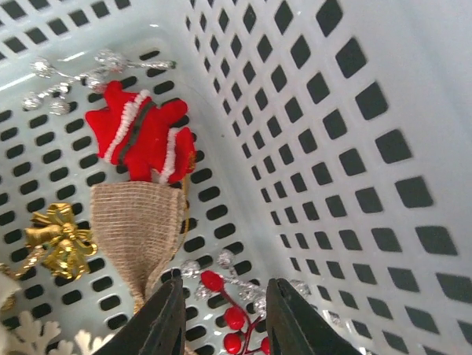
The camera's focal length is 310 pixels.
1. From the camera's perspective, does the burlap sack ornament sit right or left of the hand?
Left.
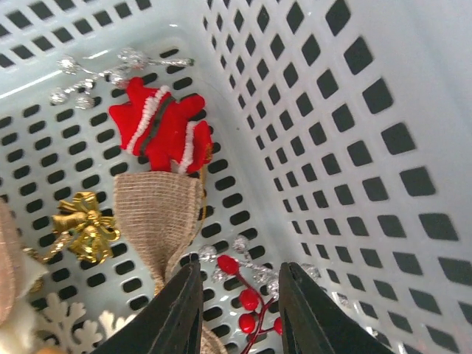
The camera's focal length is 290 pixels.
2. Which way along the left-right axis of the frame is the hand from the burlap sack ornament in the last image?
Right.
